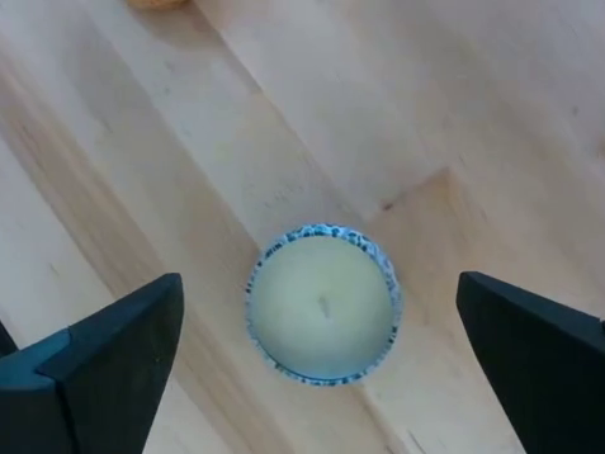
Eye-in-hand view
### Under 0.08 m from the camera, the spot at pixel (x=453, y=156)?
nope

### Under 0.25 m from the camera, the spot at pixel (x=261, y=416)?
yep

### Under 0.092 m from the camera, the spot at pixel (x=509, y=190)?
nope

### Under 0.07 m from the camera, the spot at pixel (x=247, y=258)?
nope

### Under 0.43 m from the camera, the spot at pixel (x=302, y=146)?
yep

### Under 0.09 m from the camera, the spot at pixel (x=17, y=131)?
nope

